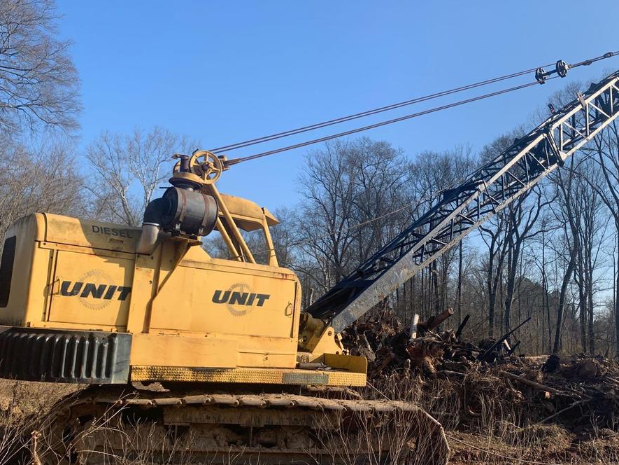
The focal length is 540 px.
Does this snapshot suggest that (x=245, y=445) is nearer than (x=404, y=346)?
Yes

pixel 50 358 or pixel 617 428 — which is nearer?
pixel 50 358

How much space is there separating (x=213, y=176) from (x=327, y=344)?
2.75m

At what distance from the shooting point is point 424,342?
38.4 ft

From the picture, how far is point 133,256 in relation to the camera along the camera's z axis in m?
5.60

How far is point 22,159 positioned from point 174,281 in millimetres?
21080

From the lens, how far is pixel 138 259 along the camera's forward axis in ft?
18.4

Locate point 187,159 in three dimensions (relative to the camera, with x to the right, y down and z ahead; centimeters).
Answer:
(-137, -83, 632)

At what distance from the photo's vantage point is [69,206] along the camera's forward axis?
23517 mm

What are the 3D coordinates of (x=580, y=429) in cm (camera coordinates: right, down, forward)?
(466, 338, 899)

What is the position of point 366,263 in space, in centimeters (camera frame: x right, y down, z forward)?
(111, 60, 1038)

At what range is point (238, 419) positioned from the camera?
5.67m

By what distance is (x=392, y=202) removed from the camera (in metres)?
39.9

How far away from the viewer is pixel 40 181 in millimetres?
22455

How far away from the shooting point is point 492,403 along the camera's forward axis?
373 inches

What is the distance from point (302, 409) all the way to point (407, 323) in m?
24.0

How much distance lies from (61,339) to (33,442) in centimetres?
102

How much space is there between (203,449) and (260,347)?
1.18 metres

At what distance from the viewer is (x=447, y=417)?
31.7 ft

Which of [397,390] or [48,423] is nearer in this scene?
[48,423]

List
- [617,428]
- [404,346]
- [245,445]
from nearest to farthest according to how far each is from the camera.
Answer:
[245,445]
[617,428]
[404,346]

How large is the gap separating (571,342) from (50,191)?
95.6ft

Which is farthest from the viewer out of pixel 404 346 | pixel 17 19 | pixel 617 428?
pixel 17 19
